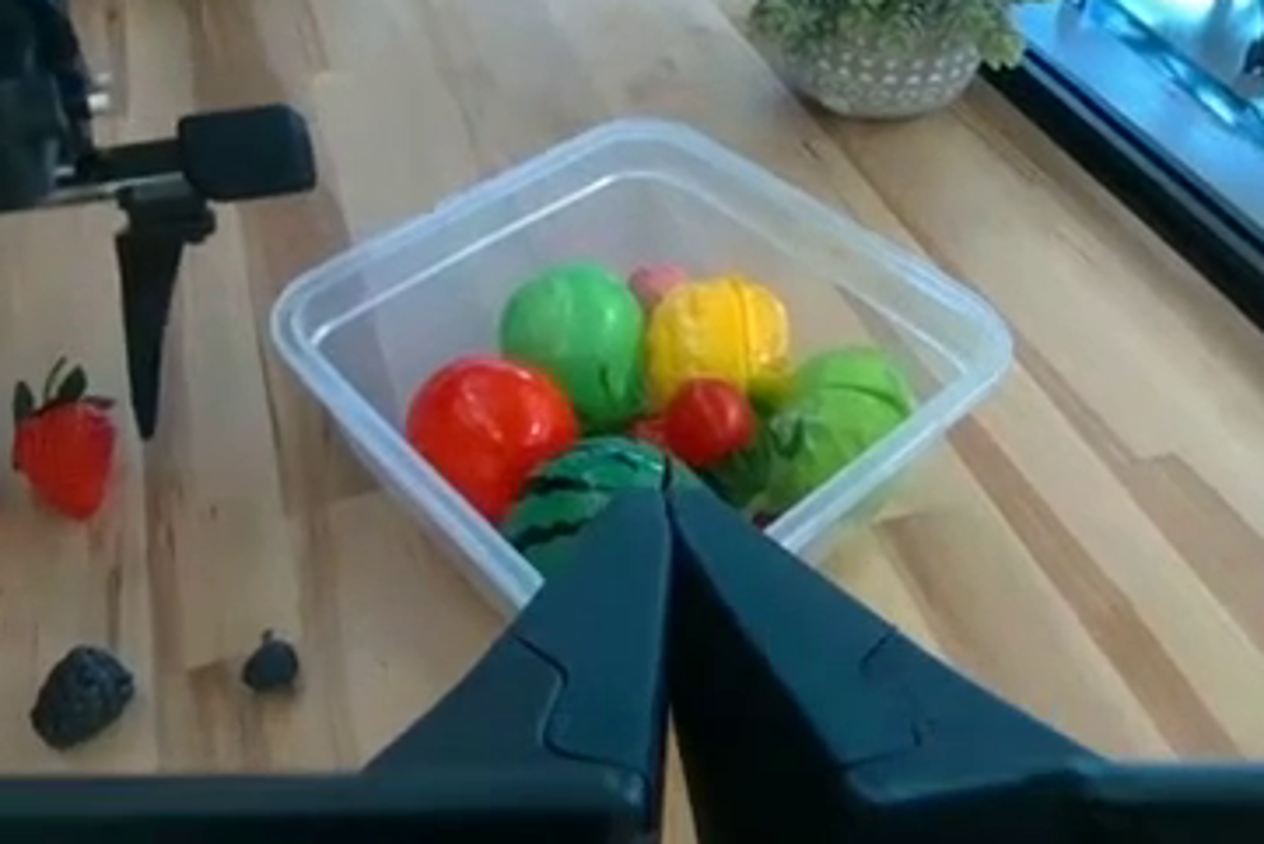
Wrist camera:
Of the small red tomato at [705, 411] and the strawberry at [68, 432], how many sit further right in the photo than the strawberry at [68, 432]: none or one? One.
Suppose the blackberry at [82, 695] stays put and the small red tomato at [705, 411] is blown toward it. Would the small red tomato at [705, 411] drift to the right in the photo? No.
